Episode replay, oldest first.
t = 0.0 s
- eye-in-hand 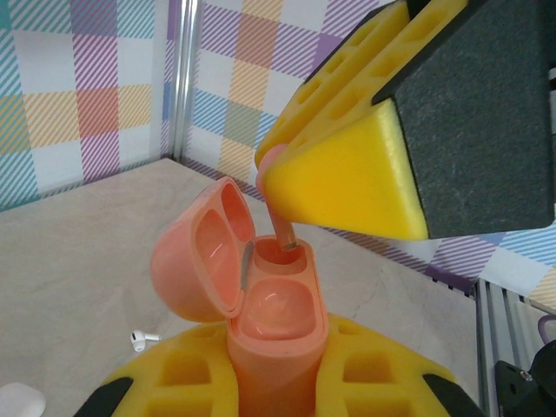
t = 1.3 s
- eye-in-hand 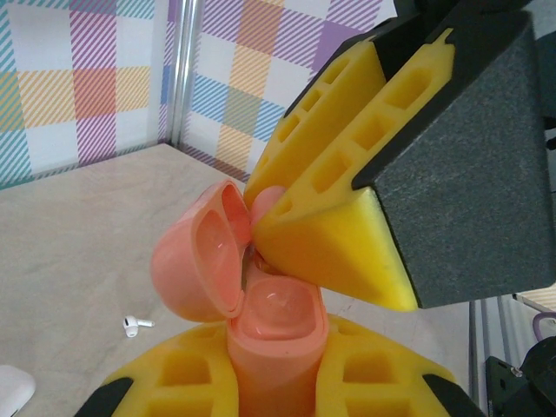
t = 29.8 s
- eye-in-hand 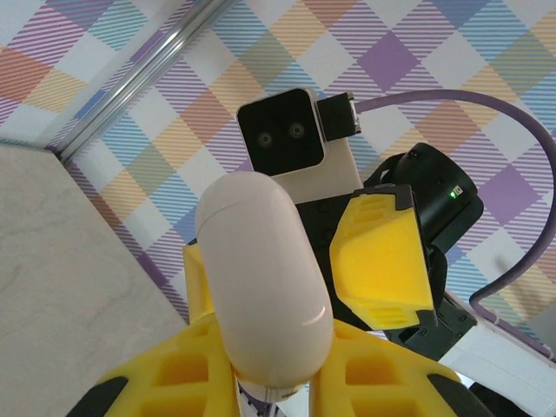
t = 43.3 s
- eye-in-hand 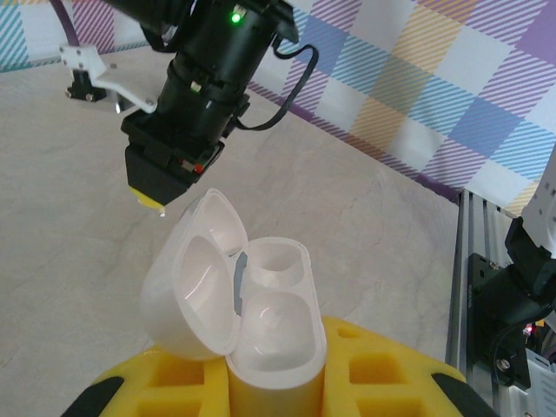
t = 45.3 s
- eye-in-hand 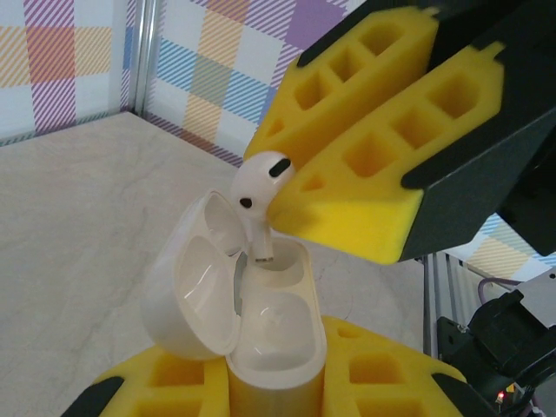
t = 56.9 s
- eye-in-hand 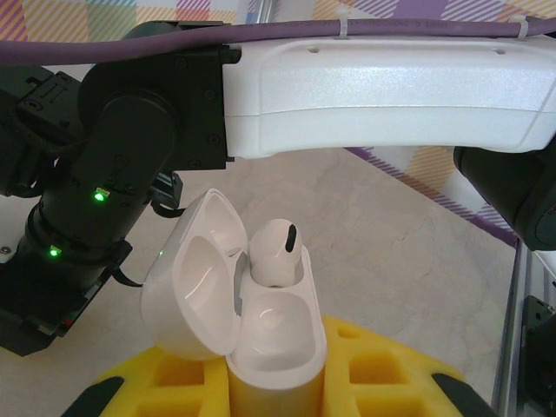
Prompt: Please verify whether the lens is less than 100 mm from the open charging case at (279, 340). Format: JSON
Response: {"result": true}

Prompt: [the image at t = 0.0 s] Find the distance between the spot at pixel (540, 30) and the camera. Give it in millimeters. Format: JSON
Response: {"result_mm": 61}

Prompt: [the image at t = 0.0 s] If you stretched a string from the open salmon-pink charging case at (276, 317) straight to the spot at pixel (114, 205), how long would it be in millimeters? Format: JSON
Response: {"result_mm": 601}

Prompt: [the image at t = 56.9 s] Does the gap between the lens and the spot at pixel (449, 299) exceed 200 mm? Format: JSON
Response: {"result": true}

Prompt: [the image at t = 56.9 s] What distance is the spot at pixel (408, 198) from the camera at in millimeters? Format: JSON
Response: {"result_mm": 667}

